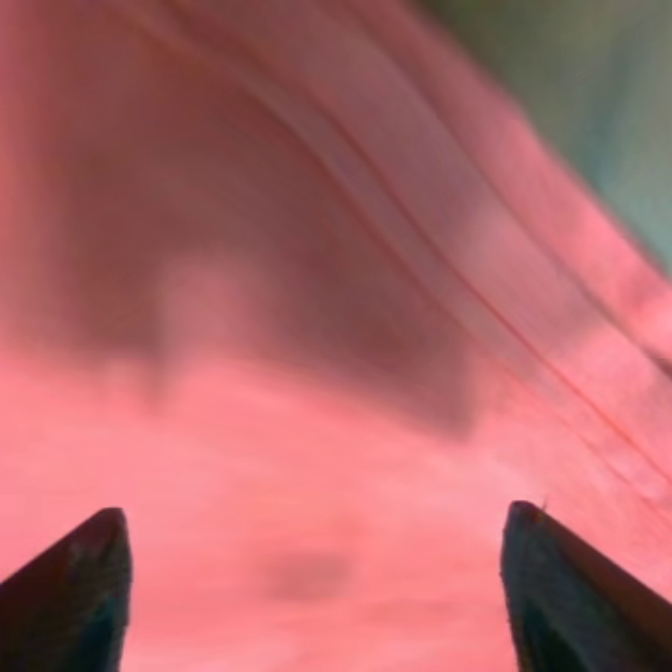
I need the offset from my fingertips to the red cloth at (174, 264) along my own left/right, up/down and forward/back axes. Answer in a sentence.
1.0 inches to the left, 1.4 inches up and 1.4 inches forward to get there.
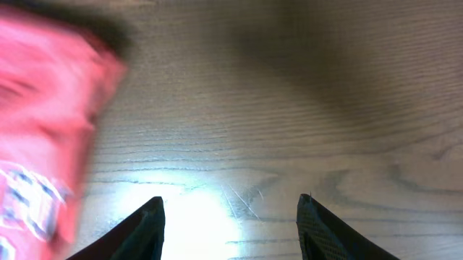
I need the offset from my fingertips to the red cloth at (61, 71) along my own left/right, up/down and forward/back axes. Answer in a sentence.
6.0 inches to the left, 1.2 inches up and 5.5 inches forward to get there.
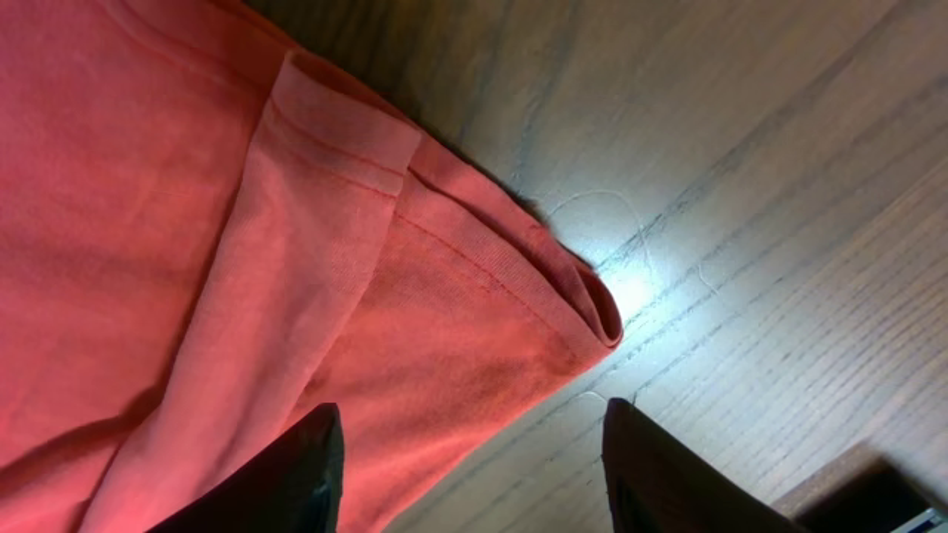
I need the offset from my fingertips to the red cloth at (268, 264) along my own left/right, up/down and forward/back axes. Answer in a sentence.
2.4 inches to the left, 0.4 inches up and 2.3 inches forward to get there.
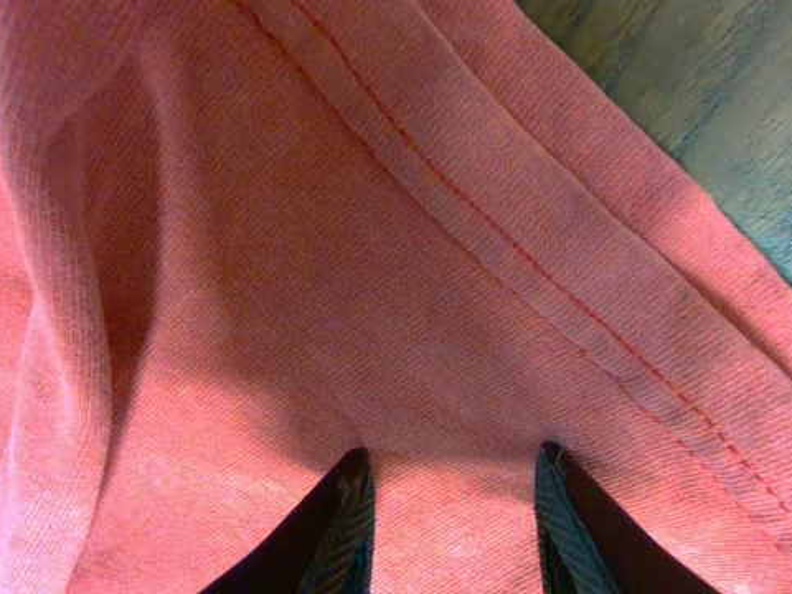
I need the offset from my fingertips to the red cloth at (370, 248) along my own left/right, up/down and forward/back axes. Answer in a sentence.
0.5 inches to the left, 1.7 inches up and 0.3 inches forward to get there.
